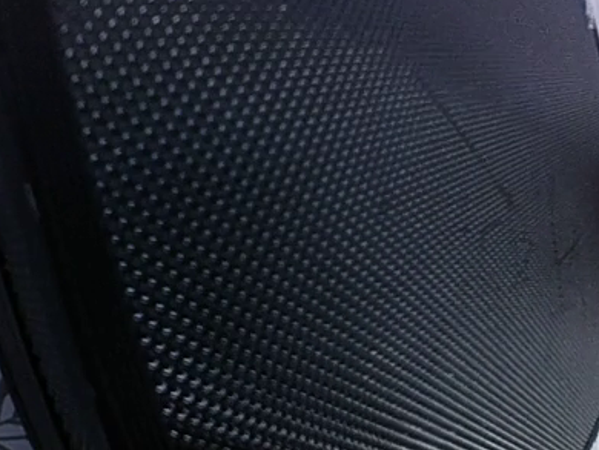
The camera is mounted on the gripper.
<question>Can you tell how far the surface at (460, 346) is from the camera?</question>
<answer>around 11.5 cm</answer>
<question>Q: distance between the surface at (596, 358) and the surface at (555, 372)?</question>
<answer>around 5.4 cm</answer>
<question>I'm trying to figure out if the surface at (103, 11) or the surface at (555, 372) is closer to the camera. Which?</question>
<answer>the surface at (103, 11)</answer>
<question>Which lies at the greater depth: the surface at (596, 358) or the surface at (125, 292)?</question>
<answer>the surface at (596, 358)</answer>
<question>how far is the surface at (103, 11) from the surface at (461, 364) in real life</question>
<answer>around 10.2 cm</answer>
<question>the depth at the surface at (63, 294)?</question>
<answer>around 6.0 cm</answer>
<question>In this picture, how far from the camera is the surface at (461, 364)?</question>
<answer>around 11.5 cm</answer>
